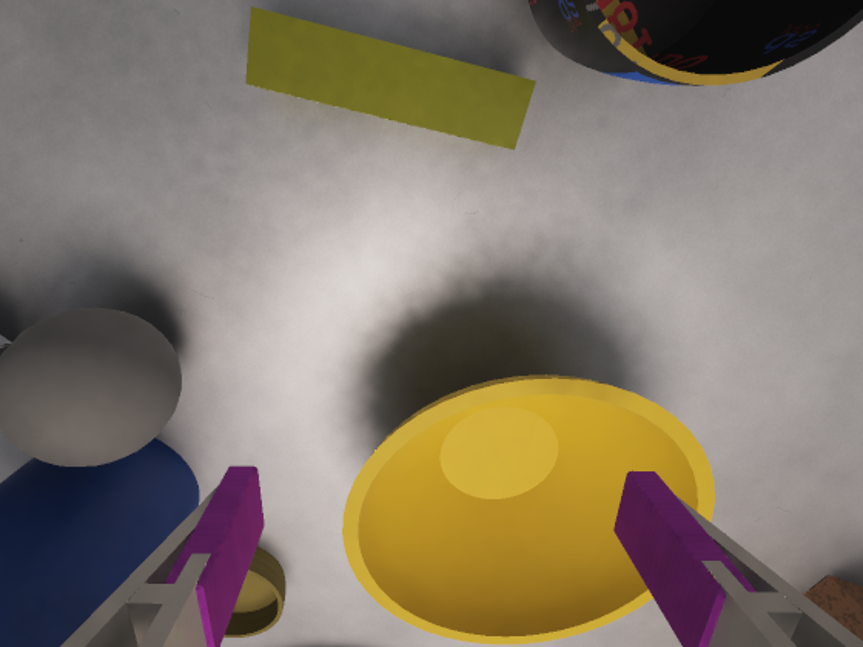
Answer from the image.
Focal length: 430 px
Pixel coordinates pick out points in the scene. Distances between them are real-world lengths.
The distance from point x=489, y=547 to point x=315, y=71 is 17.8 cm.
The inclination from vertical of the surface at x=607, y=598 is 23 deg.
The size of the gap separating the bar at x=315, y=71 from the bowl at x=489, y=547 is 6.1 cm.
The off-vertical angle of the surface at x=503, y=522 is 46 deg.
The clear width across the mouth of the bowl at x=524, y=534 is 10.7 cm.
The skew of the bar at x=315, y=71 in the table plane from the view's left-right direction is 15 deg.
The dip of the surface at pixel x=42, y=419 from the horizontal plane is 11 deg.
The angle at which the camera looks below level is 65 deg.
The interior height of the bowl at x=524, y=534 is 3.7 cm.
